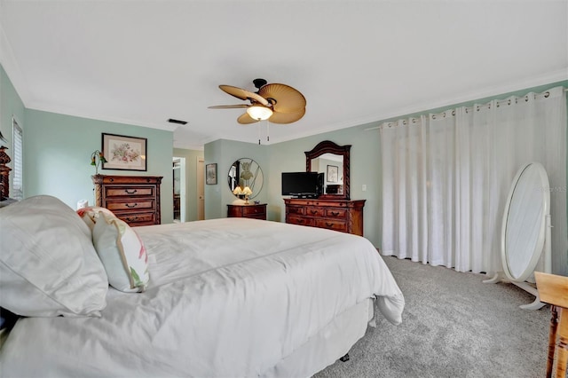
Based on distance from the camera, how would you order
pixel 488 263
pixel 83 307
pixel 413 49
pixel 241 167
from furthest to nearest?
1. pixel 241 167
2. pixel 488 263
3. pixel 413 49
4. pixel 83 307

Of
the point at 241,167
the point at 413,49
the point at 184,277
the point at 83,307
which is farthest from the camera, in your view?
the point at 241,167

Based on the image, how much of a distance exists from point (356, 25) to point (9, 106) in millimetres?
3528

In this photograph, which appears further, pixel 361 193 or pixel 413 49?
pixel 361 193

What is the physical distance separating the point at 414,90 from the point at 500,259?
2295mm

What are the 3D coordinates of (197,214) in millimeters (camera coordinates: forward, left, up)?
(6746, 2434, -712)

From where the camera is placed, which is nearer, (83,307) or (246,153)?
(83,307)

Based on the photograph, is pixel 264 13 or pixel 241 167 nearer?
pixel 264 13

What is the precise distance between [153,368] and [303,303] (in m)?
0.68

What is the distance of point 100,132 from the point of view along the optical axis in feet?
12.9

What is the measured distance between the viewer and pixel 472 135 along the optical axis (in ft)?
10.1

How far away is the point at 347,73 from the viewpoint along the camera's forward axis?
2572 millimetres

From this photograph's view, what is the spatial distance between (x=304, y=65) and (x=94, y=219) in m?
2.16

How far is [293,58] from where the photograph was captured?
88.8 inches

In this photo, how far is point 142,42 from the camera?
2.01 meters

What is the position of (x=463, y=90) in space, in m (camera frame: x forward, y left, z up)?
(3.01, -2.26, 1.24)

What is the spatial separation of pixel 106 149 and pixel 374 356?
4.63 meters

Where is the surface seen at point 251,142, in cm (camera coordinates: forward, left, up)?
(588, 79, 114)

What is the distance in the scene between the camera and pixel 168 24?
1.81m

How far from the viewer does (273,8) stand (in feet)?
5.41

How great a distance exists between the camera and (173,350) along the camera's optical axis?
80 centimetres

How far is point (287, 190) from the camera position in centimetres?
506

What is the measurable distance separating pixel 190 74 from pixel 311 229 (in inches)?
81.7
